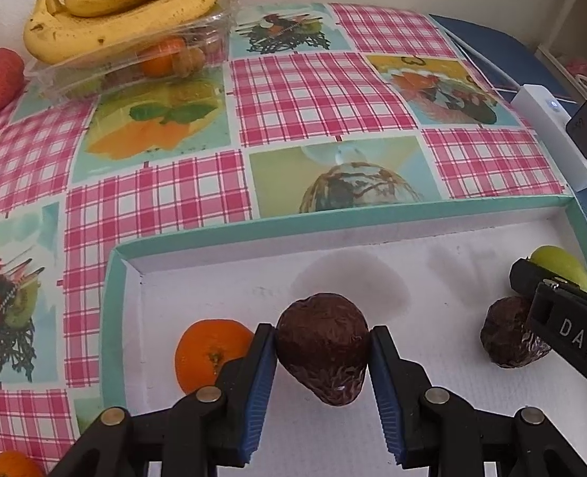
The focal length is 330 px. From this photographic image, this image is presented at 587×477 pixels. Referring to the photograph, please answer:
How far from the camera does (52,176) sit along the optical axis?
17.9 cm

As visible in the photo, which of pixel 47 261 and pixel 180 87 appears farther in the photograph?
pixel 180 87

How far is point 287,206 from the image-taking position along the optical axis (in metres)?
0.176

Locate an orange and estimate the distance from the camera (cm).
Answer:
(210, 352), 11.2 cm

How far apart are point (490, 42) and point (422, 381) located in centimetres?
45.3

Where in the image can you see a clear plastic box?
(133, 60)

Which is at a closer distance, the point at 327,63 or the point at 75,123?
the point at 75,123

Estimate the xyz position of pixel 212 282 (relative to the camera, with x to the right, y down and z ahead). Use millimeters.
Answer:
(-40, 21, 155)

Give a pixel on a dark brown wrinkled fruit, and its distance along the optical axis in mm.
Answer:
(322, 354), 96 mm

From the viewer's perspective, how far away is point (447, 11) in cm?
33.4

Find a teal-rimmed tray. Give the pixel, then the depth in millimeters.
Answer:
(345, 214), 147 millimeters

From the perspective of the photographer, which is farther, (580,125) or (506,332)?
(580,125)

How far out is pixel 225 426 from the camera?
0.220 ft

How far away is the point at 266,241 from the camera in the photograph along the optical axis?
0.501 ft

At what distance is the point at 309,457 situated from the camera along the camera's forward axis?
0.120 meters

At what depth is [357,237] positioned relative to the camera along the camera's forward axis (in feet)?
0.534

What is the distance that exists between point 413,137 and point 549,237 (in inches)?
4.81

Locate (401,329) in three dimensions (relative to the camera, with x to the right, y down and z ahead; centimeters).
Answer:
(5.2, 4.5, 14.9)

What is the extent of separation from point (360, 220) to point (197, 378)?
0.100m

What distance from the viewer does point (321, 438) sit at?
0.408 ft

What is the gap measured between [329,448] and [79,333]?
0.138m
